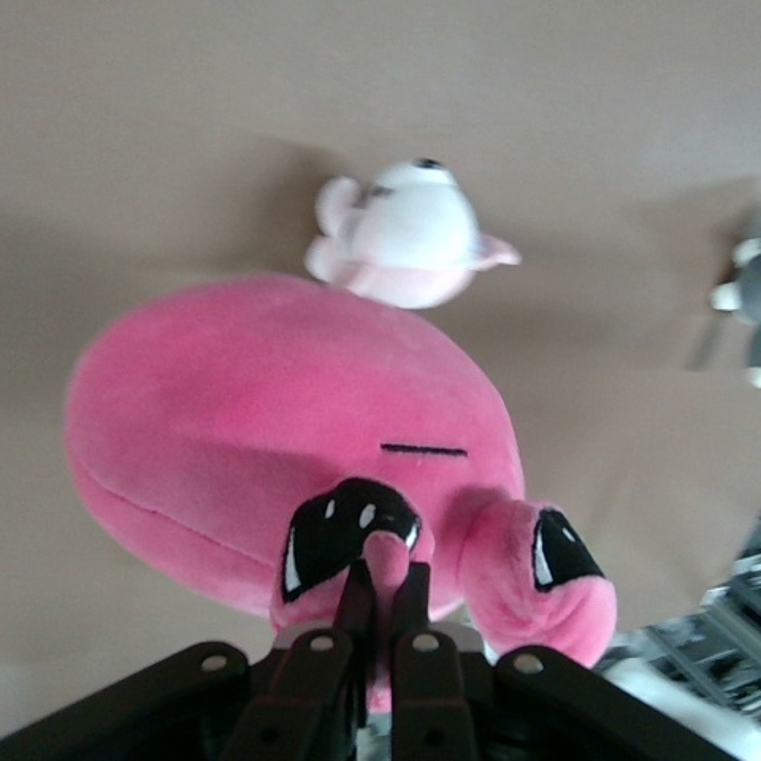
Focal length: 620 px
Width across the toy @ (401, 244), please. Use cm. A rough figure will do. 11 centimeters
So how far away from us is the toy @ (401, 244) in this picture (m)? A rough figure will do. 0.45 meters
